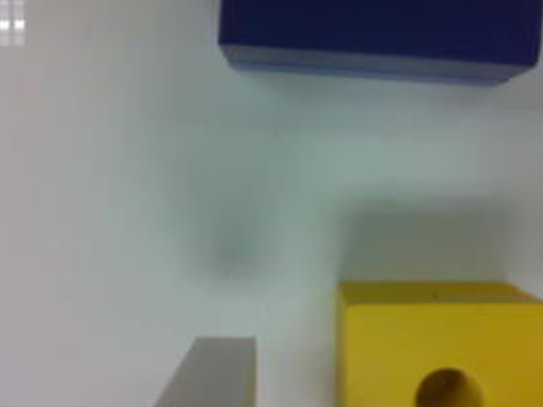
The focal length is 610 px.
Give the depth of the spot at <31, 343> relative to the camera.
18.4 centimeters.
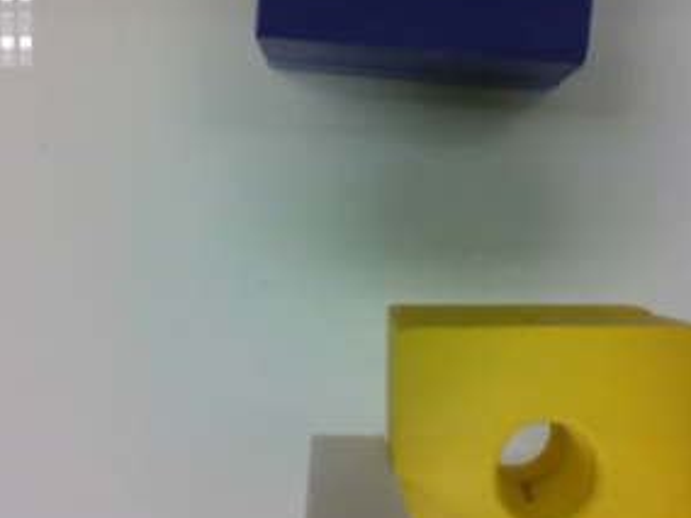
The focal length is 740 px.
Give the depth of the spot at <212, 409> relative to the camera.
21.1 centimeters.
